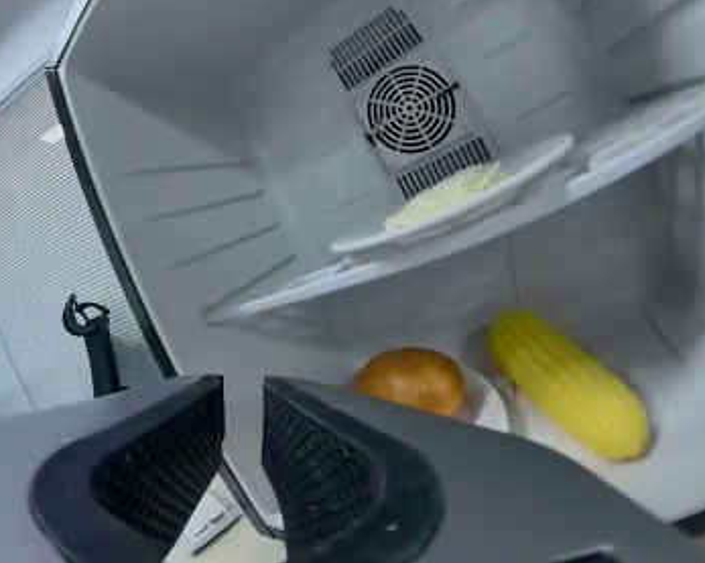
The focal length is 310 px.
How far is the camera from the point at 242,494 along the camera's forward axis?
21.5 cm

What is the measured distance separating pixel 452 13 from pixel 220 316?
0.327 meters

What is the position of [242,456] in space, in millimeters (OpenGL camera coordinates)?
(-73, -135, -211)

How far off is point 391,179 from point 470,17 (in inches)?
6.59

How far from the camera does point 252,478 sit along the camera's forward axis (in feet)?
0.704

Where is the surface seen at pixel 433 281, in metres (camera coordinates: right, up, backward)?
(0.082, -0.001, -0.326)

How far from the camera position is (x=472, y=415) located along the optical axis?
0.792ft

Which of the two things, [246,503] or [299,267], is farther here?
[299,267]

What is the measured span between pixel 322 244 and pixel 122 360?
128.8 centimetres

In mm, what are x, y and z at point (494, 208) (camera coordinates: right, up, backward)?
(62, 29, -134)

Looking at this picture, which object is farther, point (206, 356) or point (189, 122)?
point (189, 122)

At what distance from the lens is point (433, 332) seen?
1.117 ft

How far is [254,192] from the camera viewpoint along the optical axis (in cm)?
30.4

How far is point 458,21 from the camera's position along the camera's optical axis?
227 millimetres

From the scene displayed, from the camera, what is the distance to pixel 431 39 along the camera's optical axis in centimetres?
23.9

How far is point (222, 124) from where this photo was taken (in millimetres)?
279

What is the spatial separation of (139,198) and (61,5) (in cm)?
197.6

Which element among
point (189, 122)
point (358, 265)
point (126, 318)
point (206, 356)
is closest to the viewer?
point (358, 265)

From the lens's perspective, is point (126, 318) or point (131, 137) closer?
point (131, 137)

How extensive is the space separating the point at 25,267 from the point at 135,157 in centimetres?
157.7

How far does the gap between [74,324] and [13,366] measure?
33.94 inches

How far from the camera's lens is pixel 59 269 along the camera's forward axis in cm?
97.8

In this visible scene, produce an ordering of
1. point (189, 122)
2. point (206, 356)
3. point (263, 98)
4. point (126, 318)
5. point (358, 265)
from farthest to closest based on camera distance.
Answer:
point (126, 318)
point (263, 98)
point (189, 122)
point (206, 356)
point (358, 265)
